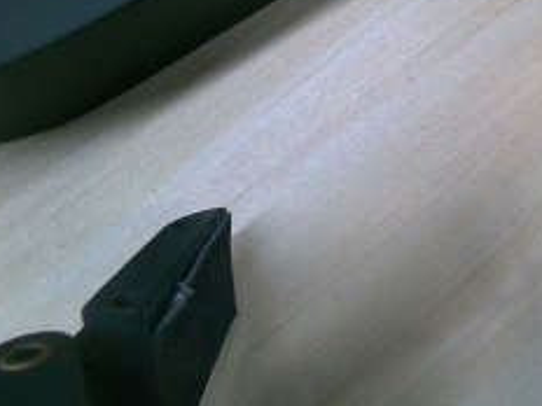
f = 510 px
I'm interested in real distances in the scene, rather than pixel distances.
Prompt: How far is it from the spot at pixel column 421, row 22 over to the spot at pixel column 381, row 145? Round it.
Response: approx. 0.03 meters

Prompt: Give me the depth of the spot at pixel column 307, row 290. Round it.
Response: approx. 0.11 meters

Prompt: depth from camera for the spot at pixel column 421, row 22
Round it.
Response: approx. 0.12 meters

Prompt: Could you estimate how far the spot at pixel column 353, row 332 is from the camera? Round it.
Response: approx. 0.11 meters

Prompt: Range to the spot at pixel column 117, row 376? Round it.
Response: approx. 0.07 meters

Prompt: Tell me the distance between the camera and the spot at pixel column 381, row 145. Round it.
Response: approx. 0.12 meters

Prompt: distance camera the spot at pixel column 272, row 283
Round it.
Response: approx. 0.11 meters

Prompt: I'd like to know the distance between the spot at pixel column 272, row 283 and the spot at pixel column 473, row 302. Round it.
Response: approx. 0.05 meters

